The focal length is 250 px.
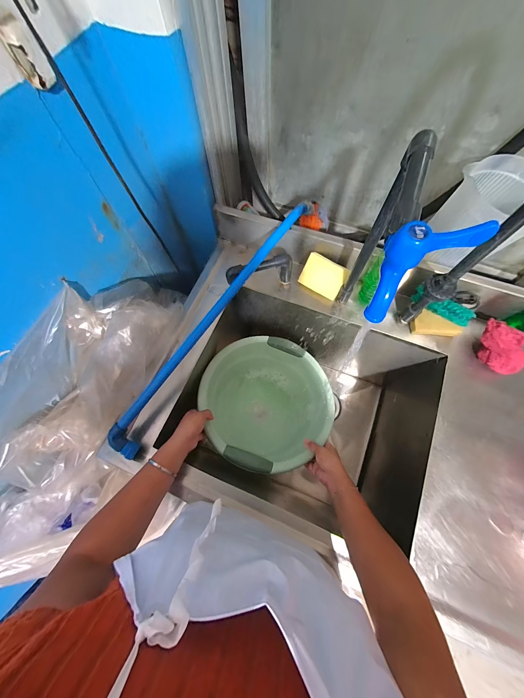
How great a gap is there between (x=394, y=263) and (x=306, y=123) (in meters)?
0.48

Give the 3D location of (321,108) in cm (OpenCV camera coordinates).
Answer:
(11.3, -45.5, 48.1)

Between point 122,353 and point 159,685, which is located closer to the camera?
point 159,685

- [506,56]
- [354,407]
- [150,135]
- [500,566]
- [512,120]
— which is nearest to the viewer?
[506,56]

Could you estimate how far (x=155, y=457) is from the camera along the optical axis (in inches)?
18.20

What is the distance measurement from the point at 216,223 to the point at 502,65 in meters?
0.56

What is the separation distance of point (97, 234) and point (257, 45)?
1.484 ft

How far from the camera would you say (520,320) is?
0.54 meters

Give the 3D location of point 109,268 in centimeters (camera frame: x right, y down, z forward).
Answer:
(-35.6, -18.9, 59.5)

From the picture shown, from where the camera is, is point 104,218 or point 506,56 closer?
point 506,56

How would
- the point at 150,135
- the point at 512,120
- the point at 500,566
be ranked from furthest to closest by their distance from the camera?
the point at 150,135 → the point at 500,566 → the point at 512,120

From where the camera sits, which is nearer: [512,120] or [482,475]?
[512,120]

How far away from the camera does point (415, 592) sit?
32.8 centimetres

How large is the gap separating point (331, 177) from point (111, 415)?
2.333ft

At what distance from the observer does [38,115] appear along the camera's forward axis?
38.0 cm

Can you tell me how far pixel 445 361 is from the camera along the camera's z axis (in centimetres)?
56.9

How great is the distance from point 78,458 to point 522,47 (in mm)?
967

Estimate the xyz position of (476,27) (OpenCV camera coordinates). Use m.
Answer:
(0.285, -0.428, 0.339)

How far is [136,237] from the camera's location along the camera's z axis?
63.3cm

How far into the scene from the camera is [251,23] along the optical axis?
0.41 m

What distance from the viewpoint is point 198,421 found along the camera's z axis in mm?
528

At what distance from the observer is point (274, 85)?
1.574 feet

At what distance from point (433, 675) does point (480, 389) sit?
0.48 metres
